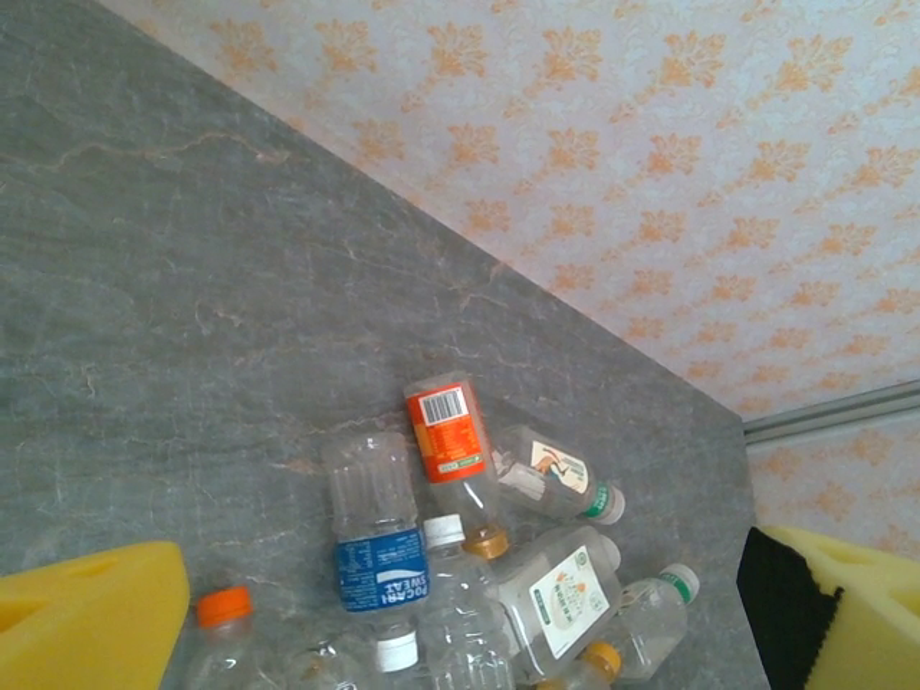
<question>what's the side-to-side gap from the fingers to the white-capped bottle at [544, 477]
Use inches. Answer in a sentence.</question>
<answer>Relative to the jaws, the side-to-side position of the white-capped bottle at [544, 477] is 3.0 inches right.</answer>
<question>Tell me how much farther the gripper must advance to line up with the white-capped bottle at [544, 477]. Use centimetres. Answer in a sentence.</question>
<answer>Along where the gripper points, the separation between its tips and the white-capped bottle at [544, 477] is 34.0 centimetres.</answer>
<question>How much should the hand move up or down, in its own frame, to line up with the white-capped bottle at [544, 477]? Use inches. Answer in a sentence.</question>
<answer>The up/down offset of the white-capped bottle at [544, 477] from the tool axis, in the gripper's frame, is 10.1 inches down.</answer>
